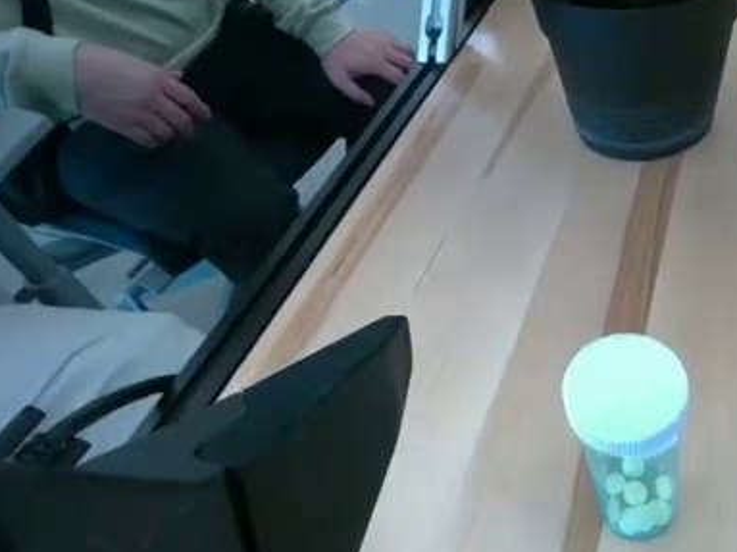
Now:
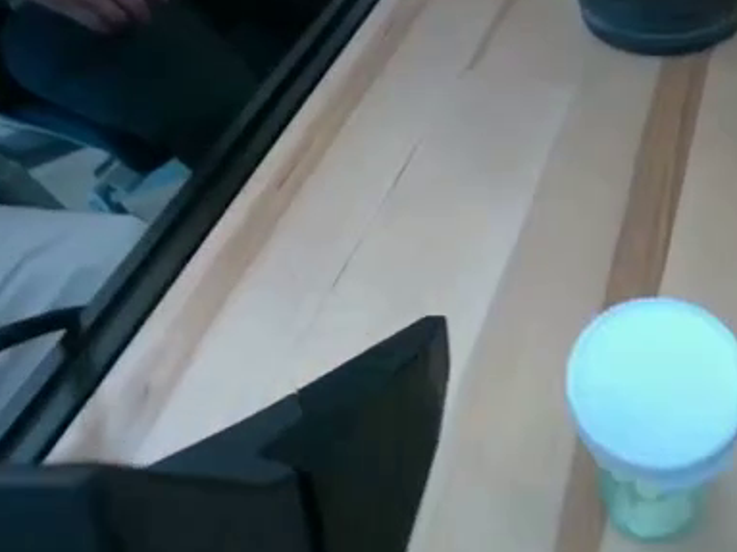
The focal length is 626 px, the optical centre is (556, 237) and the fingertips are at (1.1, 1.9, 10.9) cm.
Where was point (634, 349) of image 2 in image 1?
[610, 369]
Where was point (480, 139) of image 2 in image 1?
[495, 232]
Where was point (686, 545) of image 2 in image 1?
[669, 544]
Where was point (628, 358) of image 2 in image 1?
[608, 375]
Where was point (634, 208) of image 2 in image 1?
[620, 284]
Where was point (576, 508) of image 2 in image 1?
[579, 518]
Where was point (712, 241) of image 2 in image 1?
[685, 307]
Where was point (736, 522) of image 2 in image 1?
[708, 525]
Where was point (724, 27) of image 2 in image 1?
[690, 136]
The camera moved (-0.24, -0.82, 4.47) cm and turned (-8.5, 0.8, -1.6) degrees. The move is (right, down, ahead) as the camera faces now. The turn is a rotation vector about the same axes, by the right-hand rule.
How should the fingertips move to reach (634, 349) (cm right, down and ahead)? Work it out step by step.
In image 1: (610, 369)
Lens distortion: small
Without the rotation = (610, 369) rotated by (8.5, -0.8, 1.6) degrees = (598, 275)
Parallax in y = 275 − 349 = -74 px
Pixels from centre = 275 − 237 = 38 px
Depth = (focal length × move down − pixels from centre × move ahead) / parallax = (626 × (-0.82) − 38 × 4.47) / (-74) = (-513.32 − 169.86) / (-74) = -683.18 / (-74) = 9.2 cm
Right of the camera = (x − centre x) × depth / focal length = (634 − 556) × 9.2 / 626 = 1.1 cm
Down from the camera = (y − centre y) × depth / focal length = (349 − 237) × 9.2 / 626 = 1.6 cm
Offset = (right, down, depth) − fingertips = (1.1, 1.6, 9.2) − (1.1, 1.9, 10.9) = (0.0, -0.3, -1.7) cm
Between the fingers? yes
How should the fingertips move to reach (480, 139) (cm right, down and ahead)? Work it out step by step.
In image 1: (495, 232)
Lens distortion: small
Without the rotation = (495, 232) rotated by (8.5, -0.8, 1.6) degrees = (487, 136)
Parallax in x = 487 − 480 = 7 px, too small to triangulate
Estimated depth ≈ 20.9 cm
Right of the camera = (x − centre x) × depth / focal length = (480 − 556) × 20.9 / 626 = -2.5 cm
Down from the camera = (y − centre y) × depth / focal length = (139 − 237) × 20.9 / 626 = -3.3 cm
Offset = (right, down, depth) − fingertips = (-2.5, -3.3, 20.9) − (1.1, 1.9, 10.9) = (-3.6, -5.2, 10.0) cm
Between the fingers? no
